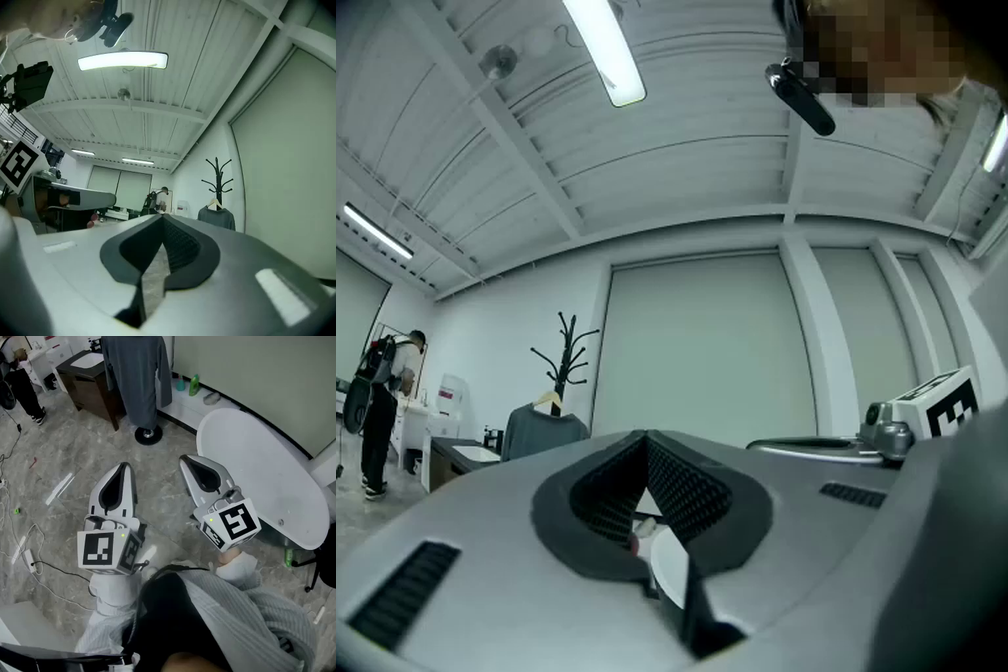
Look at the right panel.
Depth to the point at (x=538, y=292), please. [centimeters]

185.9 centimeters

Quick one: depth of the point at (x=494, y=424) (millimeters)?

1368 millimeters

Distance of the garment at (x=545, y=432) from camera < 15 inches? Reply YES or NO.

NO

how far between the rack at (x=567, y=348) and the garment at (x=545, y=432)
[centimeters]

49.4 centimeters

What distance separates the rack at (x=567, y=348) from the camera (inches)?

42.3 inches

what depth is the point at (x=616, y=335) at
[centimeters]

166.4 centimeters

